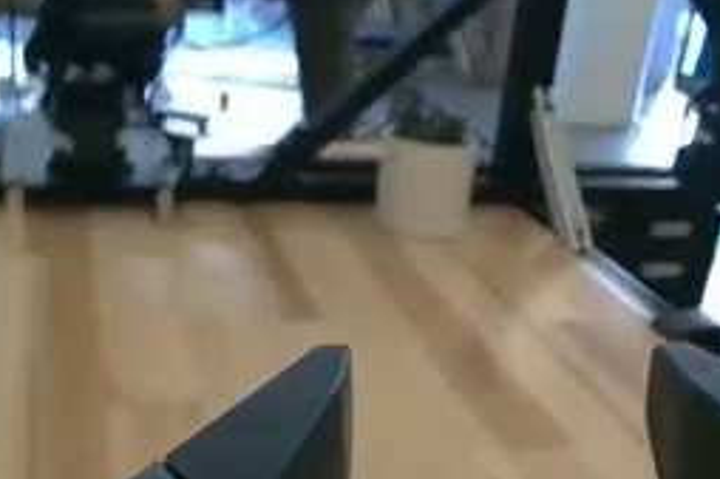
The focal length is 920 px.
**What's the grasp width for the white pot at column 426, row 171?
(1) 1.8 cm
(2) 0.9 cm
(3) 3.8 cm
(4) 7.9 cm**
(4)

